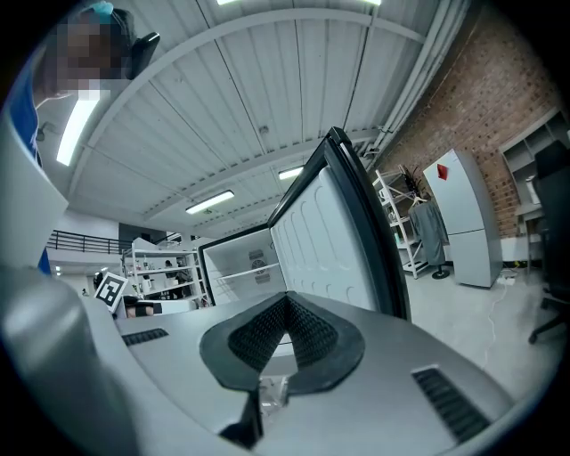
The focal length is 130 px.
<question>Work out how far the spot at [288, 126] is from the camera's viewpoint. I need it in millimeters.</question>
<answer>1825mm</answer>
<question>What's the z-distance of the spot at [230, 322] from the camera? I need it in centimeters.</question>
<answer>6.5cm</answer>
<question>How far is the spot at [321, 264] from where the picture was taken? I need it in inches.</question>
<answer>10.5in</answer>
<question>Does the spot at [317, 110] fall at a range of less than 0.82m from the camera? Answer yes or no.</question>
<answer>No</answer>
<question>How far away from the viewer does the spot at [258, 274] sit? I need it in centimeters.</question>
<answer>75.3cm</answer>
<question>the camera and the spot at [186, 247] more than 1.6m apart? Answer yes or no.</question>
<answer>Yes</answer>
